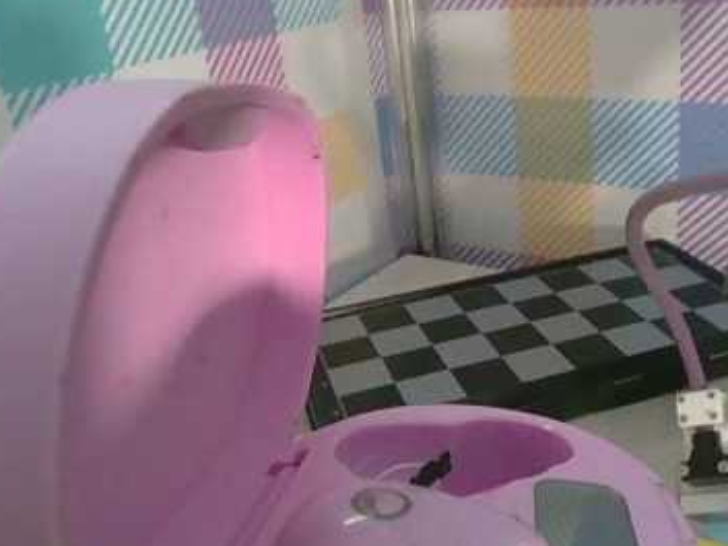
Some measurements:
<question>Which of the spot at [526, 497] and the spot at [498, 345] is at the greater distance from the camera?</question>
<answer>the spot at [498, 345]</answer>
<question>Which of the spot at [112, 285] and the spot at [582, 376] is at the greater distance from the camera?</question>
<answer>the spot at [582, 376]</answer>
<question>Which of the spot at [314, 242] and the spot at [116, 408] is at the greater distance from the camera?</question>
<answer>the spot at [314, 242]</answer>
<question>Give me the range from the camera to the spot at [328, 97].</question>
<answer>~81.8 cm</answer>
<question>Please give distance of the spot at [112, 285] from the spot at [314, 242].</question>
<answer>~3.2 cm</answer>
<question>Judging from the image, how far is the spot at [328, 97] from the spot at [526, 497]?</question>
<answer>~77.1 cm</answer>
